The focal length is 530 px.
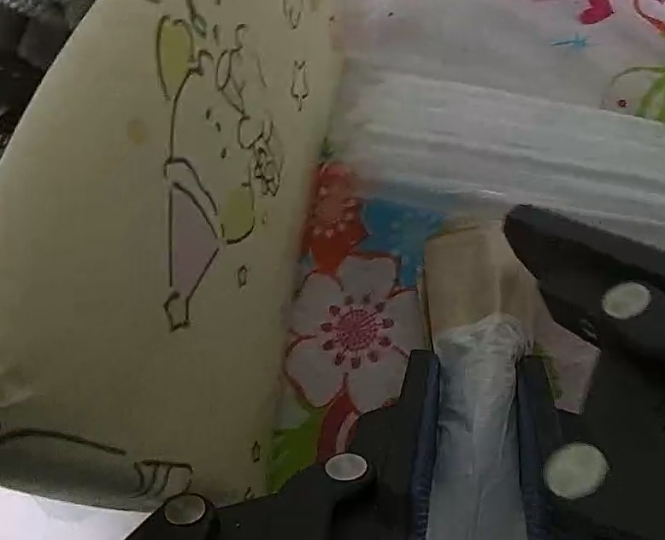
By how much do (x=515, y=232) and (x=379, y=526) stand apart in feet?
0.21

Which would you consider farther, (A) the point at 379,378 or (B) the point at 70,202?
(A) the point at 379,378

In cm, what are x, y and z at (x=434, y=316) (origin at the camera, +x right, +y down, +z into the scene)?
(2.4, 1.1, 12.4)

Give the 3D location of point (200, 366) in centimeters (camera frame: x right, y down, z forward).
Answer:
(-2.3, 1.6, 8.6)

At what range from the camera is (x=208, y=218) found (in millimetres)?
89

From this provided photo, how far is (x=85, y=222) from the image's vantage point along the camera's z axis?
60mm

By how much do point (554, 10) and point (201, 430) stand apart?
19.0cm

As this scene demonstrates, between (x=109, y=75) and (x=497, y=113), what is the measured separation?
0.424 feet

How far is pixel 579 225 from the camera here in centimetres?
8.8

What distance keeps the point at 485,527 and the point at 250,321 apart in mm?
62

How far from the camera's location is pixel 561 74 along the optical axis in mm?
160

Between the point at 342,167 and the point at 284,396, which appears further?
the point at 342,167

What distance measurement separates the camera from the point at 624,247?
0.250ft

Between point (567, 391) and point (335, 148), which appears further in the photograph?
point (335, 148)

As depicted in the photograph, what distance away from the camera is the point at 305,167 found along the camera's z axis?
5.47 inches

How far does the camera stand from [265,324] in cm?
11.5

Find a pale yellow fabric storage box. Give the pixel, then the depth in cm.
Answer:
(139, 183), 7.0 cm

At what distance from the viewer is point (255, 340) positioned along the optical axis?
4.28 inches
